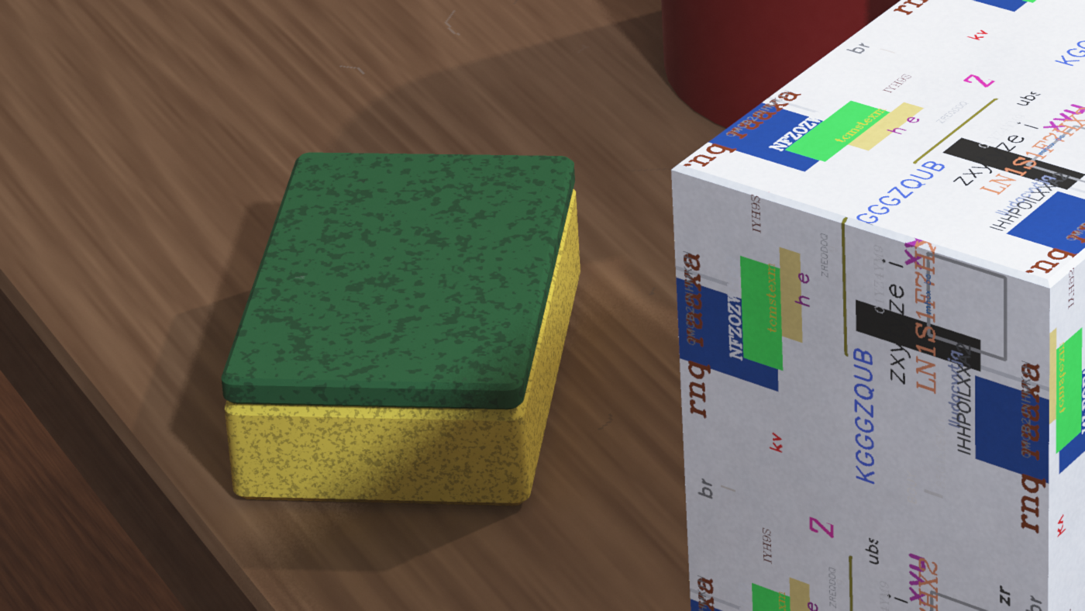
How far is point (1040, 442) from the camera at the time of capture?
25.05 inches

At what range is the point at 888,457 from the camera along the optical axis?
65.6cm

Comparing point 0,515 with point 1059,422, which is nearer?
point 1059,422

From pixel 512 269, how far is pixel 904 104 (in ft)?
0.817

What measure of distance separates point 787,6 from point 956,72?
0.313 metres

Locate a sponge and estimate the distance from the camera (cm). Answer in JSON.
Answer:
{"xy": [404, 329], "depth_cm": 89.1}

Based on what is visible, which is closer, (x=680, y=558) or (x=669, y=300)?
(x=680, y=558)

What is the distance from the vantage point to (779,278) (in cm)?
65.3

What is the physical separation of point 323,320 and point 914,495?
0.260 meters

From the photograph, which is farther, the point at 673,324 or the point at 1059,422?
the point at 673,324

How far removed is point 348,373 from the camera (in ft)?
2.880

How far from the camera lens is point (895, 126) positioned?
66.2cm

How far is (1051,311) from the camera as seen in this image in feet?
2.049

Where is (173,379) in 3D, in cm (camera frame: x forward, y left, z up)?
(93.5, 7.7, -1.5)

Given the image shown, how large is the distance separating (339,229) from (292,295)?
2.7 cm

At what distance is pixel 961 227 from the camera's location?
0.636 m

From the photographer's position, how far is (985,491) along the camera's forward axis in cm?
64.7

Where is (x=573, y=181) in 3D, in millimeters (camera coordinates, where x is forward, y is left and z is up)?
(946, -7, 26)
